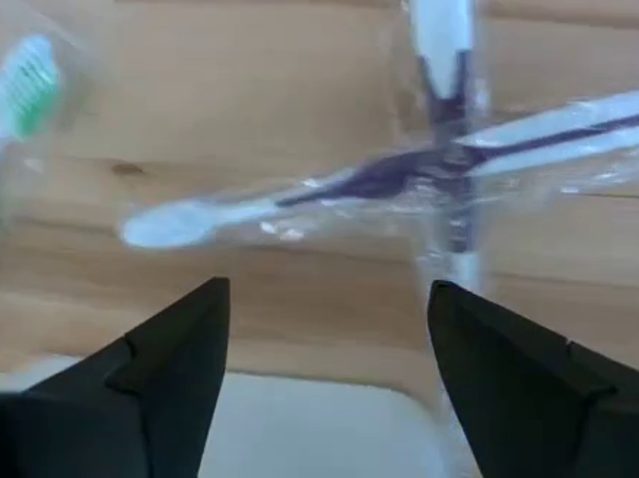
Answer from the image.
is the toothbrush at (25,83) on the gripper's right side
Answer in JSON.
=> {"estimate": false}
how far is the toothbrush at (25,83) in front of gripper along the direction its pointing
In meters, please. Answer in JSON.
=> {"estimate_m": 0.051}
